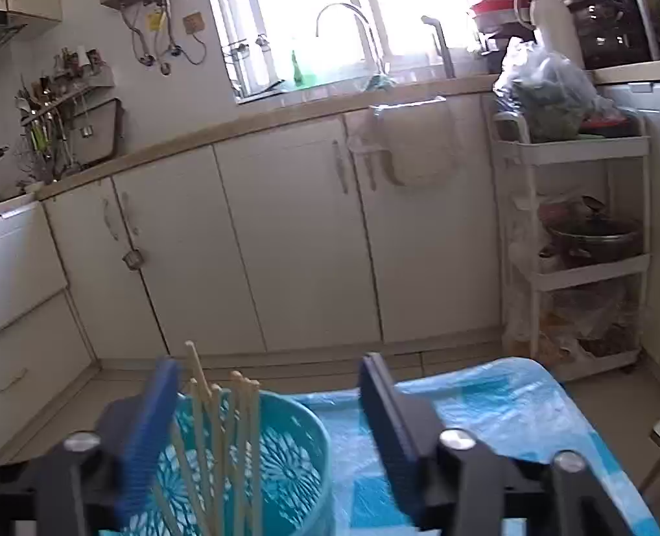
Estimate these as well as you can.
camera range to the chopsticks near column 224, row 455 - 21 centimetres
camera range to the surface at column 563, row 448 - 29 centimetres
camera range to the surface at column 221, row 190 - 108 centimetres
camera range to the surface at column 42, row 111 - 138 centimetres
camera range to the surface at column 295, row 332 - 122 centimetres
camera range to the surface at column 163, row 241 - 115 centimetres
